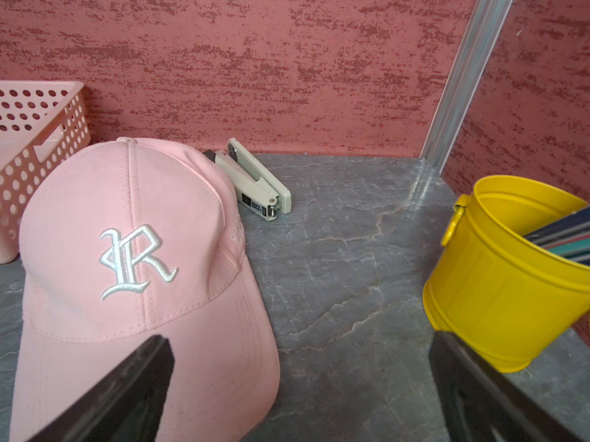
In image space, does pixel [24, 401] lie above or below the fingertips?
below

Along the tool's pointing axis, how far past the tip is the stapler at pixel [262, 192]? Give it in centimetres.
23.2 centimetres

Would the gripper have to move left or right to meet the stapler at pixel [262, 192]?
left

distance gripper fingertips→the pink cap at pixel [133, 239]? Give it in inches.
5.4 inches

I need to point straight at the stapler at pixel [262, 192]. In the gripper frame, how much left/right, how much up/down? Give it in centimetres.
left by 4.4 centimetres, then down by 6.0 centimetres

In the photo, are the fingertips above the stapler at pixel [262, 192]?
no

